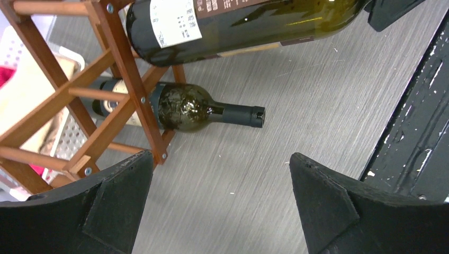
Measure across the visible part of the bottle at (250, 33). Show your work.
True size ~ 19.1 cm
Endpoints: (127, 33), (335, 33)
Apparent size = 335 - 127 = 208 px
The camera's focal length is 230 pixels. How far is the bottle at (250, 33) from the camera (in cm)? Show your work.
Distance = focal length * true size / apparent size = 230 * 19.1 / 208 = 21.1 cm
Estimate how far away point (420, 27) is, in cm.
33.6
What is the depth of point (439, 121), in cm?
32.6
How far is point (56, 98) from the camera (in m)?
0.291
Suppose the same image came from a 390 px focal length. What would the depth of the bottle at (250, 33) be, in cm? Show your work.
Distance = focal length * true size / apparent size = 390 * 19.1 / 208 = 35.8 cm
